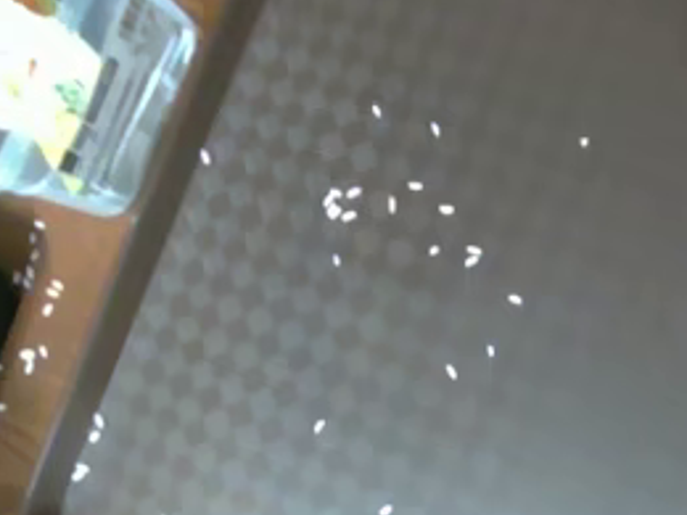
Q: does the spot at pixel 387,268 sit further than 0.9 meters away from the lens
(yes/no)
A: No
